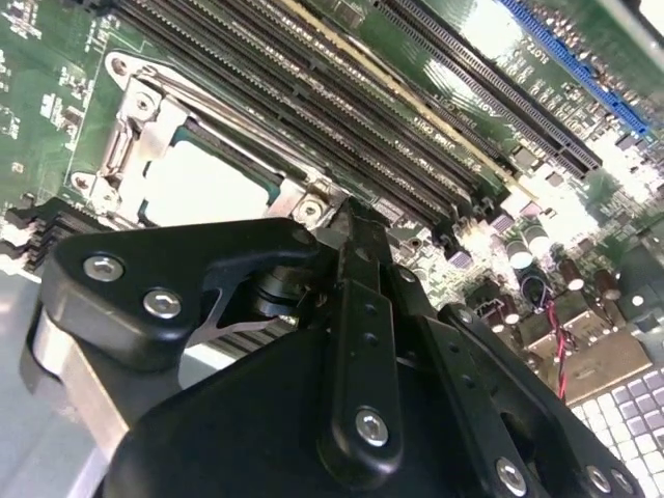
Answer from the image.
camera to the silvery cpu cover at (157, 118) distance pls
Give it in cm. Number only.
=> 14.4
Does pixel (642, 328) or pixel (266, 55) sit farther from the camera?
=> pixel (642, 328)
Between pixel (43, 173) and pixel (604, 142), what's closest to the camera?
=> pixel (604, 142)
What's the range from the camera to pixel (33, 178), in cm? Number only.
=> 17.1
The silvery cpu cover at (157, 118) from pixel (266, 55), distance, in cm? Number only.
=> 4.5
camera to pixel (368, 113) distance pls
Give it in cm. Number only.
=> 13.8
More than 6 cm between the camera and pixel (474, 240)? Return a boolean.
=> true
